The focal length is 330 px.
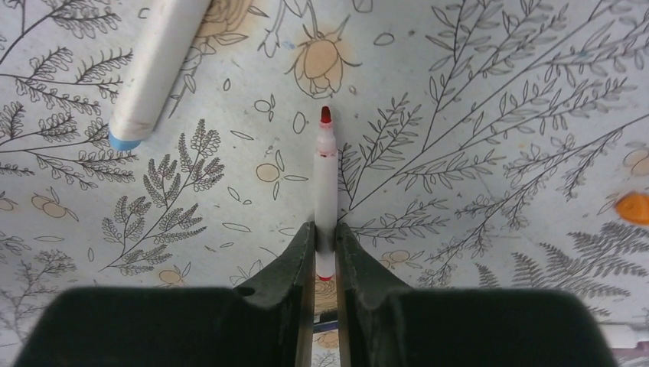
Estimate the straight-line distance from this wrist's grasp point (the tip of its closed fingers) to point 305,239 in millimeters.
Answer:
34

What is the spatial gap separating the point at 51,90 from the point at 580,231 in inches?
8.71

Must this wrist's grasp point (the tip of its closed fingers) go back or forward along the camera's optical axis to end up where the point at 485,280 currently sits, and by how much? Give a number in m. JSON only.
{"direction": "forward", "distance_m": 0.024}

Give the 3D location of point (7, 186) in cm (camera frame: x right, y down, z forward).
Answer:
(-13.4, 0.0, 13.7)

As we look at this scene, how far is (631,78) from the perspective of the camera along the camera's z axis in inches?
4.25

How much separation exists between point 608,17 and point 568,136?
0.040m

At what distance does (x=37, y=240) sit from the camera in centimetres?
15.7

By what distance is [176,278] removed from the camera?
17.4 cm

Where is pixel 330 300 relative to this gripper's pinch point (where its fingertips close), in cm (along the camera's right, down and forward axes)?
(0.2, 4.5, 3.6)

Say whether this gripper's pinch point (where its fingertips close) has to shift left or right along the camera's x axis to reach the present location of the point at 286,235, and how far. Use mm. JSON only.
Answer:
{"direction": "left", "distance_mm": 18}

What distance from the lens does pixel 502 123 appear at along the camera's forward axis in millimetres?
118

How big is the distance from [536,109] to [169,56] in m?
0.122

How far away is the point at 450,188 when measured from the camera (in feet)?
0.449

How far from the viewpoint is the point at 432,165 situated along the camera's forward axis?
0.426 feet

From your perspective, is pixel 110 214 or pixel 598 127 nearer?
pixel 598 127

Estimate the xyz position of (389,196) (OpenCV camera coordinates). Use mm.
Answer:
(26, 4, 140)

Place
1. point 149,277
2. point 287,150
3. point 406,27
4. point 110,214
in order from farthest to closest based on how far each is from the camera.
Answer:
point 149,277 → point 110,214 → point 287,150 → point 406,27

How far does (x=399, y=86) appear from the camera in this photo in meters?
0.111

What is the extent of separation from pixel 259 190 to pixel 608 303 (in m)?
0.206

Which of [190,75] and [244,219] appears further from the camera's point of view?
[244,219]

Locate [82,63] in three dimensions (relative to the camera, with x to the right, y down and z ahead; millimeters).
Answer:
(-80, -40, 106)

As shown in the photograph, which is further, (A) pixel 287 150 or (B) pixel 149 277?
(B) pixel 149 277

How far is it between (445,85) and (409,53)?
1.7 centimetres

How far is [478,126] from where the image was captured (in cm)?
11.9

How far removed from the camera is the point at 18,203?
5.64 inches

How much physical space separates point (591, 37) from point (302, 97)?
0.092 metres

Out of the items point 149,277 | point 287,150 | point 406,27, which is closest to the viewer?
point 406,27
